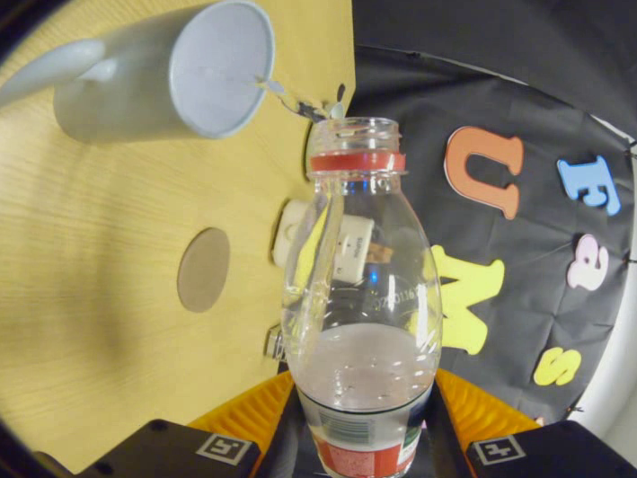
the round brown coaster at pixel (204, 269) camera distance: 299 mm
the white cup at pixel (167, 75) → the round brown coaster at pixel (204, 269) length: 266 mm
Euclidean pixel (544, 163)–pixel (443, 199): 519 mm
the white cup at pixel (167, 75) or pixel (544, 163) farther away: pixel (544, 163)
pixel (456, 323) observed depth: 810 mm
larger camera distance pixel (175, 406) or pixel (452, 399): pixel (175, 406)
